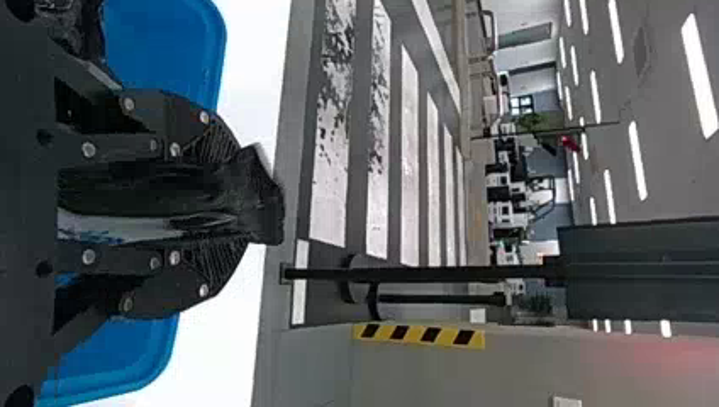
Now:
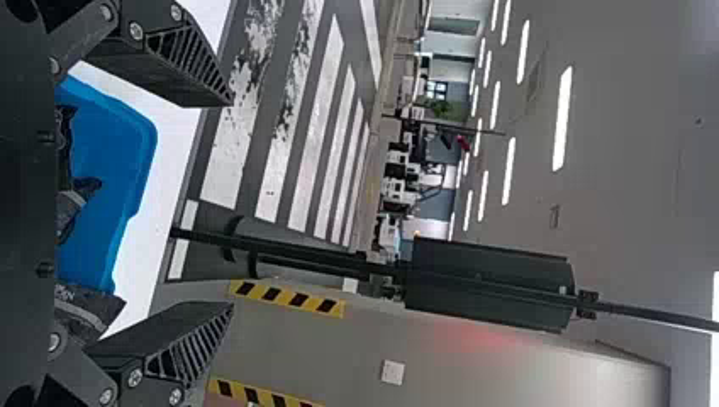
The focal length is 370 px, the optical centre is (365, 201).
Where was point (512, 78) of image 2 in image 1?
[610, 61]
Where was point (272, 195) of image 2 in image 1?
[379, 230]
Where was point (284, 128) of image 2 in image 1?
[377, 160]
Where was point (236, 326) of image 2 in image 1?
[366, 372]
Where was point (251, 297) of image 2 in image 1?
[378, 339]
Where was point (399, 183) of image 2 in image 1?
[506, 206]
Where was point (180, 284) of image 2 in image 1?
[304, 329]
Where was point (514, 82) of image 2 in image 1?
[614, 63]
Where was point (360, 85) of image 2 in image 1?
[442, 112]
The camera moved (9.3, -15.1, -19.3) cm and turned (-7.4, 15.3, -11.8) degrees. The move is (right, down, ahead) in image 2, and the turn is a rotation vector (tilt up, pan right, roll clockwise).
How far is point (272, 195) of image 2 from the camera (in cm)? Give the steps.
Same point in image 1: (379, 230)
Lens distortion: small
Corrected for the turn = (379, 230) rotated by (7.4, -15.3, 11.8) degrees = (278, 174)
Disparity in y = 174 - 195 = -21 px
Pixels from centre = 174 - 201 = -27 px
Depth = (focal length * move down - pixels from centre * move ahead) / disparity = (370 * (-15.1) - (-27) * (-19.3)) / (-21) = (-5587 - 521.1) / (-21) = -6108.1 / (-21) = 290.9 cm
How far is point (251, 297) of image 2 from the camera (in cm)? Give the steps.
Same point in image 1: (378, 339)
Lens distortion: small
Corrected for the turn = (378, 339) rotated by (7.4, -15.3, 11.8) degrees = (256, 280)
Disparity in y = 280 - 297 = -17 px
Pixels from centre = 280 - 201 = 79 px
Depth = (focal length * move down - pixels from centre * move ahead) / disparity = (370 * (-15.1) - 79 * (-19.3)) / (-17) = (-5587 - (-1524.7)) / (-17) = -4062.3 / (-17) = 239.0 cm
